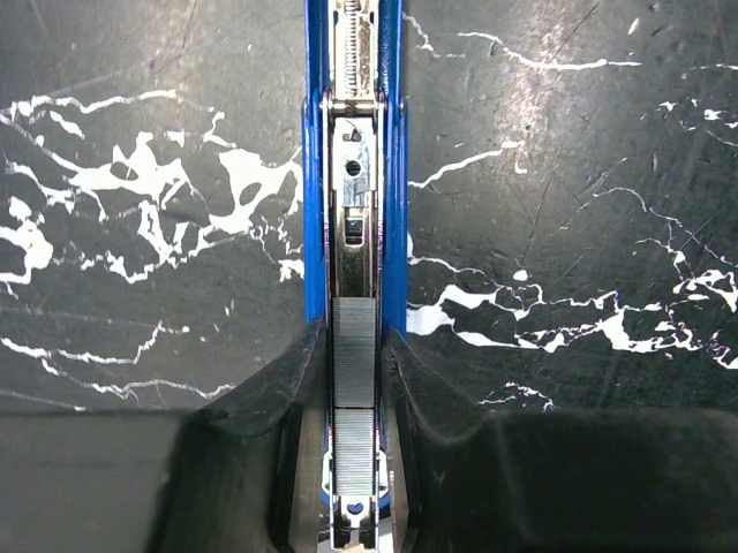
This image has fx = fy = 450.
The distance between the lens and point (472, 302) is 15.6cm.
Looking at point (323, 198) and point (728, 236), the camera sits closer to point (323, 198).
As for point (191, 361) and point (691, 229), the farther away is point (191, 361).
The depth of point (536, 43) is 13.3cm.
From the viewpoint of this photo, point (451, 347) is 16.1cm away.
